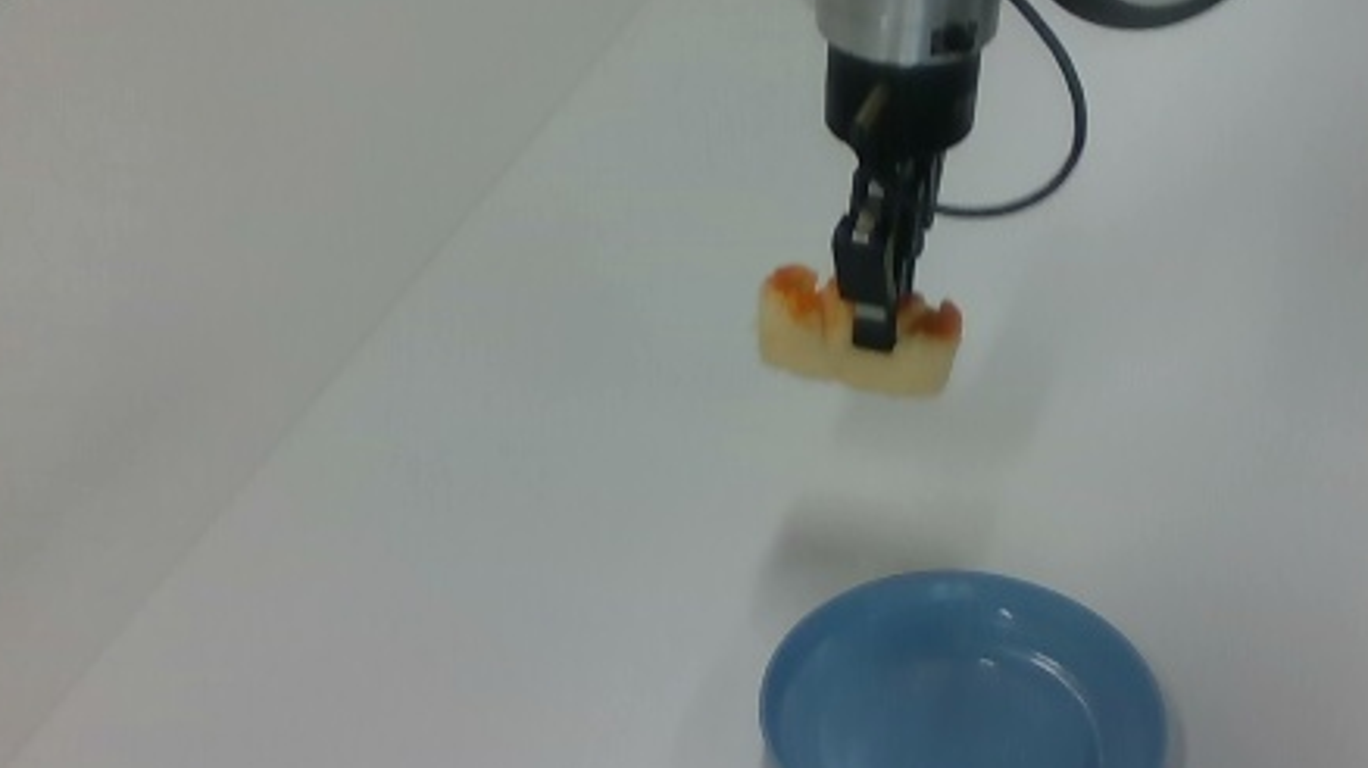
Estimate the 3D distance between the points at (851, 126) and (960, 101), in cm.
5.4
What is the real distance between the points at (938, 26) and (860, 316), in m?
0.178
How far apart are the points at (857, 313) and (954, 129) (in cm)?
12.0
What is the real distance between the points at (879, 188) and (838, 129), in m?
0.035
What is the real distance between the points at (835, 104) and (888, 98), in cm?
3.2
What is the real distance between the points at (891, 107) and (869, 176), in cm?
4.0
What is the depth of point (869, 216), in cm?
93.0
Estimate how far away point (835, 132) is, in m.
0.936
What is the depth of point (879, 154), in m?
0.923
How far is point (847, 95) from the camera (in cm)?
91.7
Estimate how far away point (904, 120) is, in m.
0.910
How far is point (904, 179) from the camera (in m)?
0.943
